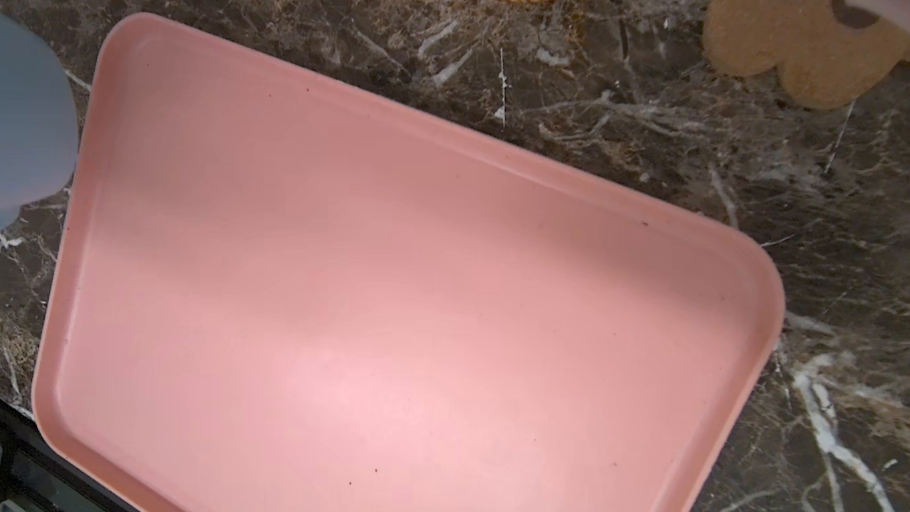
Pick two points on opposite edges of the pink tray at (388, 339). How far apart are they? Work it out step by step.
True size ≈ 38.5 cm
Opposite edges: (57, 268), (690, 506)
Apparent size = √((690 - 57)² + (506 - 268)²) = 676 px
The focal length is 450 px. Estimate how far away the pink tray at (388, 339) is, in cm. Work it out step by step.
Distance = focal length × true size / apparent size = 450 × 38.5 / 676 = 25.6 cm
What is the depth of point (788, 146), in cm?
19.1
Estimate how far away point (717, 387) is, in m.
0.201
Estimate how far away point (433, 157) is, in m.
0.228
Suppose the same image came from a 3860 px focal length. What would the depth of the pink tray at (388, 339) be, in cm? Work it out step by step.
Distance = focal length × true size / apparent size = 3860 × 38.5 / 676 = 219.8 cm
